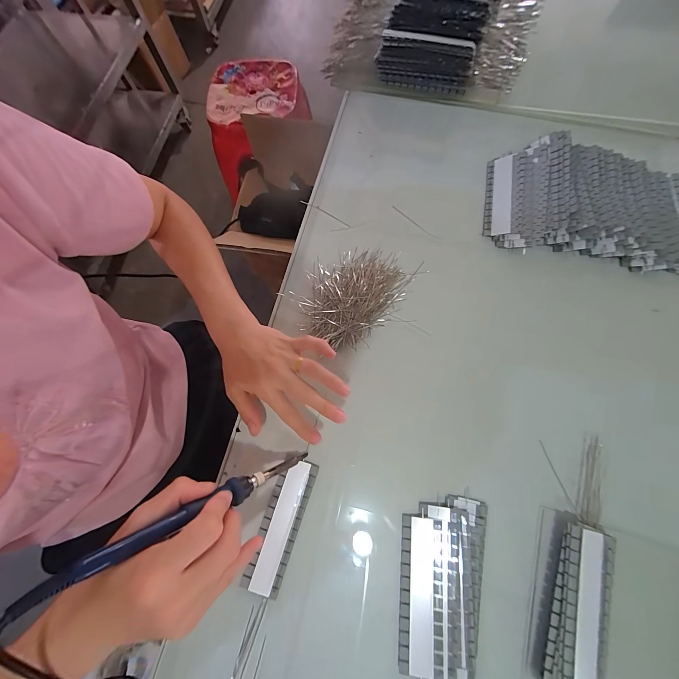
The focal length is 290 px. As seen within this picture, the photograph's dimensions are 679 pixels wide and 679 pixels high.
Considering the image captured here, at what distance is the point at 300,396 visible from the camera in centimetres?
29.8

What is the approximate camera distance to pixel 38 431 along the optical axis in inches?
8.87

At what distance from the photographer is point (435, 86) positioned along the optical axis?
436 millimetres

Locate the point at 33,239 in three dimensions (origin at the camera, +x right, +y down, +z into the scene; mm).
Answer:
(-204, -66, 196)

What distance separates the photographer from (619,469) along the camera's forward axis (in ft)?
1.083

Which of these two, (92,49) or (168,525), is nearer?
(168,525)

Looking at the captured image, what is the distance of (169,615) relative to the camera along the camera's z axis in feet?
0.614

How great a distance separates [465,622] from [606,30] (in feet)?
4.274

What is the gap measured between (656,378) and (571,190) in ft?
0.813

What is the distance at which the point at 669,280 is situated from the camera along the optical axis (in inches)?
14.40

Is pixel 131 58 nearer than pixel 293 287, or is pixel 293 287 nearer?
pixel 293 287

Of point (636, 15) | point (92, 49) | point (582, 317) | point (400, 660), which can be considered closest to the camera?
point (400, 660)

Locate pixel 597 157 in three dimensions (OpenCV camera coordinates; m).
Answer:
(0.340, -0.240, 0.389)

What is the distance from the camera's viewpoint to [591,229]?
1.191 feet

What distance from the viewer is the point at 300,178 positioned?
853mm

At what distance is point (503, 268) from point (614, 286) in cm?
13.6

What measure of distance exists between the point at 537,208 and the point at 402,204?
17.0 cm

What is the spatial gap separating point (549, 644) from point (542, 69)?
4.356 ft

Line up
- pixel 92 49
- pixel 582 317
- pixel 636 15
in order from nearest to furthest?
1. pixel 582 317
2. pixel 636 15
3. pixel 92 49

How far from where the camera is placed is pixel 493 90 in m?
0.438

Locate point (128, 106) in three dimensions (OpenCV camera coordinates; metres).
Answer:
(-1.065, -1.176, 1.488)

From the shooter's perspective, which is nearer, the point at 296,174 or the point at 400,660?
the point at 400,660

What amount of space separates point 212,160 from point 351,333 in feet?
5.546
